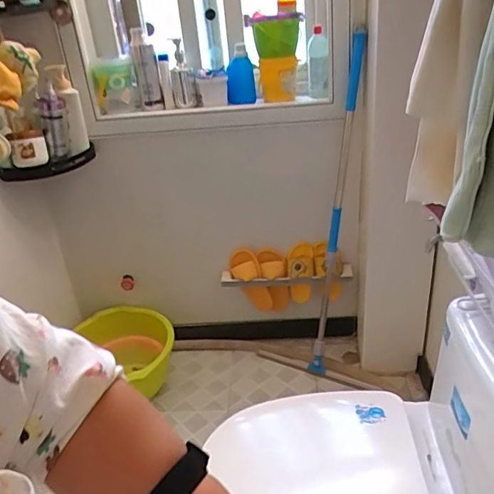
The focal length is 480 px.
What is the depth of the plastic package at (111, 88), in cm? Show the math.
Opposite edges: (109, 58), (118, 112)
Real span: about 16.9 cm
Span in pixels = sqrt((118 - 109)^2 + (112 - 58)^2) = 55 px
Depth = focal length * real span / span in pixels = 480 * 16.9 / 55 = 147.5 cm
